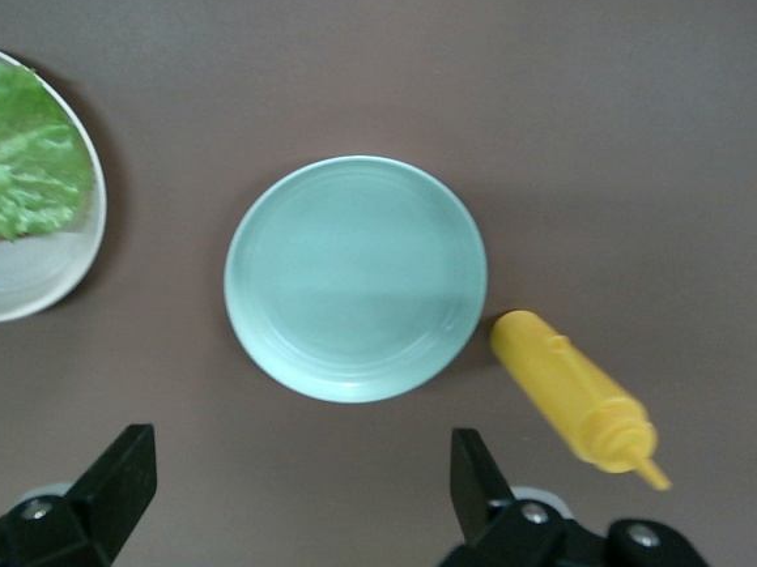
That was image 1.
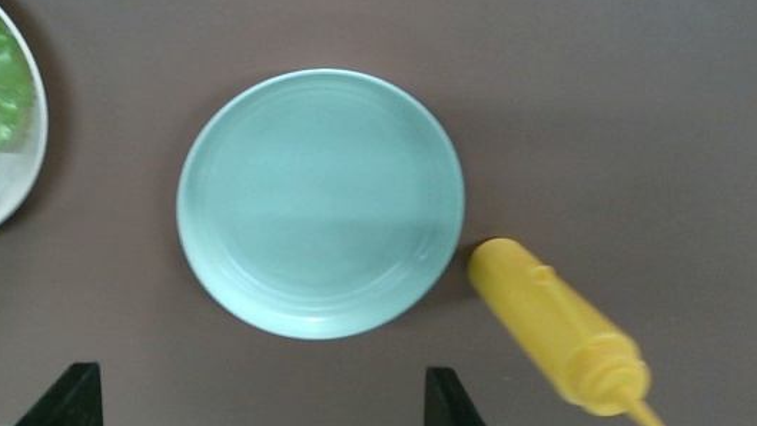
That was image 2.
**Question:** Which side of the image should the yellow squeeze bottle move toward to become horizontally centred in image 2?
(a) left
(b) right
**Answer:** a

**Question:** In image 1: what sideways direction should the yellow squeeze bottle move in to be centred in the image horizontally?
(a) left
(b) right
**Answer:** a

